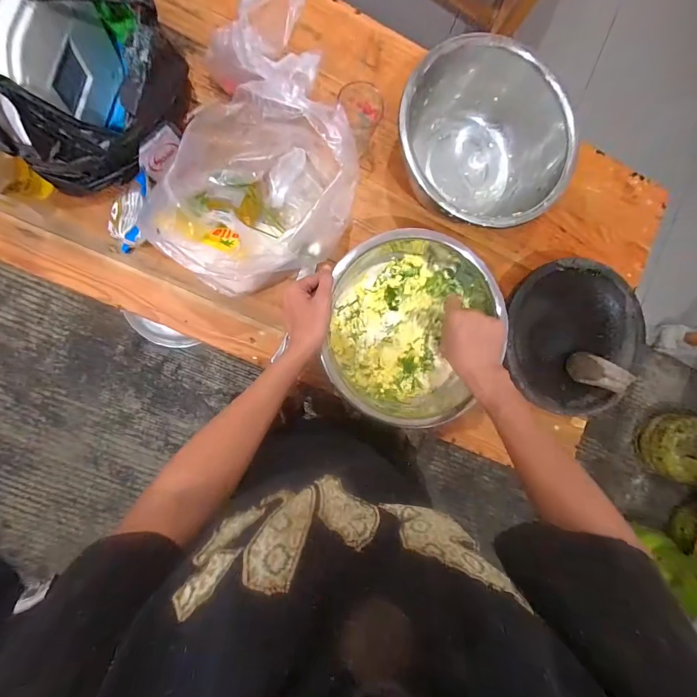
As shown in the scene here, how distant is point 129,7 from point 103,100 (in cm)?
14.6

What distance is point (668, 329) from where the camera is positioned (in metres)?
1.533

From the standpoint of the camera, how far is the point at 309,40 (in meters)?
0.581

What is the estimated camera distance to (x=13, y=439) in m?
1.164

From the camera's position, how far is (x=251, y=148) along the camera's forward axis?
50.5 centimetres

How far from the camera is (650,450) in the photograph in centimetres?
146.8

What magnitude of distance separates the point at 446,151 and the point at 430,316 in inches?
11.49

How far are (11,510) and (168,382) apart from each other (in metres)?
0.593

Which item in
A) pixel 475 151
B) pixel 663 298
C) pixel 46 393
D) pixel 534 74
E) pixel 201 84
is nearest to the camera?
pixel 534 74

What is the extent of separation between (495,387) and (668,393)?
144.4cm

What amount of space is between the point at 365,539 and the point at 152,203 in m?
0.429

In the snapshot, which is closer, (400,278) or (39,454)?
(400,278)

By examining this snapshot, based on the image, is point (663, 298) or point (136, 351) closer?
point (136, 351)

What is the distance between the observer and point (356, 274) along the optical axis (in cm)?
56.7

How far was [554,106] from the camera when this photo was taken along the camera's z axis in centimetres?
52.5

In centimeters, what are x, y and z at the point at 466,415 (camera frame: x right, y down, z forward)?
(20.1, 11.4, 62.8)

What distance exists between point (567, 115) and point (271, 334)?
538mm

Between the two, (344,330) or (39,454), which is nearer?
(344,330)

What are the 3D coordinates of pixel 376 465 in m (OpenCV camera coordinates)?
(0.048, 0.200, 0.630)

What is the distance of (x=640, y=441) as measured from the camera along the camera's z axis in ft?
4.885

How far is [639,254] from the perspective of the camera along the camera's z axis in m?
0.688

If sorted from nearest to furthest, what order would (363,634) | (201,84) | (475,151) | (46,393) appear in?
(363,634) < (201,84) < (475,151) < (46,393)

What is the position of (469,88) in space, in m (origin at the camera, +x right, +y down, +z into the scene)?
(0.180, -0.387, 0.548)
